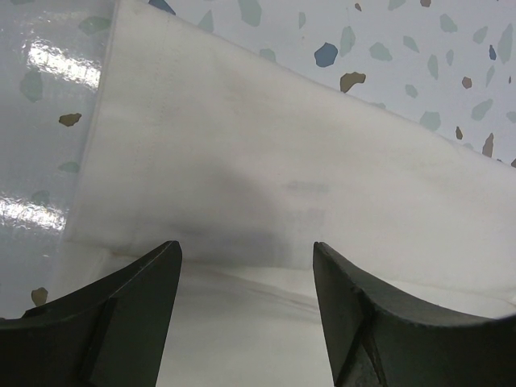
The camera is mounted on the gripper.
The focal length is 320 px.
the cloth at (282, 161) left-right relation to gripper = right
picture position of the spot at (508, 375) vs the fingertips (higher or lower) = lower
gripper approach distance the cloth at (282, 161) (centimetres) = 5.0
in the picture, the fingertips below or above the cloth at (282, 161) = below
